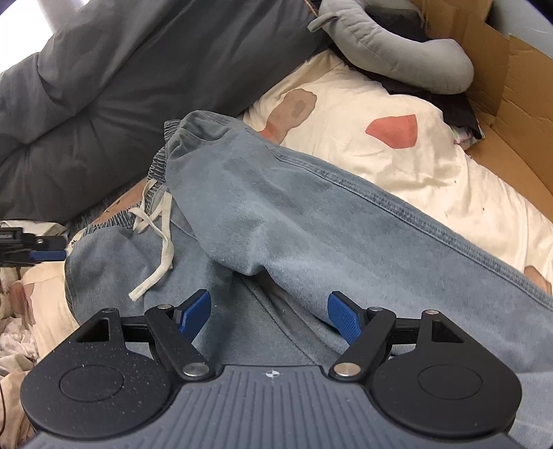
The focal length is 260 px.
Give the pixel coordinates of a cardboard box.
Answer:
(512, 79)

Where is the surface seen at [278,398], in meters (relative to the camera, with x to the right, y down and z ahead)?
(0.001, 0.036, 0.048)

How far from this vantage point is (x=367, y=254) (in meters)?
0.262

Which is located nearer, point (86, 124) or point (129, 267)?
point (129, 267)

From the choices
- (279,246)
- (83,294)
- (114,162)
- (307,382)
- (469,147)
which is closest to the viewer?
(307,382)

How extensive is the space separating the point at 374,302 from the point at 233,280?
0.142 metres

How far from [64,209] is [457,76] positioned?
0.780 metres

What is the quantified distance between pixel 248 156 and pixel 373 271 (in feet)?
0.681

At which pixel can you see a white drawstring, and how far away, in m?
(166, 243), 0.322 m

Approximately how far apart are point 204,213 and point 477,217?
335 mm

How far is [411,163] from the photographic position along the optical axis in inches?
11.71

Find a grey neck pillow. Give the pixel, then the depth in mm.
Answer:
[397, 55], 281 mm

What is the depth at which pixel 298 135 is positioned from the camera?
371 millimetres

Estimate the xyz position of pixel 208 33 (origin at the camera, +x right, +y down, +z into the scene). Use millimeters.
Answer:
(-111, -335, 319)

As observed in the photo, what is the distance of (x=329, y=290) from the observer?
0.700 ft

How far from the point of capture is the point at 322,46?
0.372m

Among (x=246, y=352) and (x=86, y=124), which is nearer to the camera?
(x=246, y=352)

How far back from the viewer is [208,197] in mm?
287

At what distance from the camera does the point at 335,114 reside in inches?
13.48

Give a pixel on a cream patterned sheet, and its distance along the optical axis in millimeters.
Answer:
[397,162], 302 millimeters

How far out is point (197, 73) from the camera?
36.3 cm
